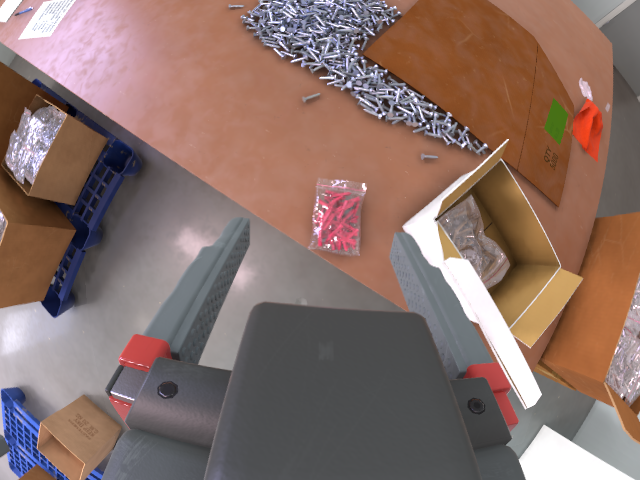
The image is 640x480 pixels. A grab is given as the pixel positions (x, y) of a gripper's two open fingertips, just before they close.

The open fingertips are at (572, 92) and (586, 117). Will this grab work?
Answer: No

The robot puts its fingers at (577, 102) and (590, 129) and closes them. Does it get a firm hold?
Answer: Yes

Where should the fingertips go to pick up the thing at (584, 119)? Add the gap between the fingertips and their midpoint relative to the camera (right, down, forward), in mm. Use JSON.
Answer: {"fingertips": [[579, 116], [590, 137]], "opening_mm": 60, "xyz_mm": [655, -279, 499]}

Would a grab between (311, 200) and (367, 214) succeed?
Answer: Yes

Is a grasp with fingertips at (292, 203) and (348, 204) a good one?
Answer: No

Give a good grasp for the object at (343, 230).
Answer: [[313, 210], [363, 230]]

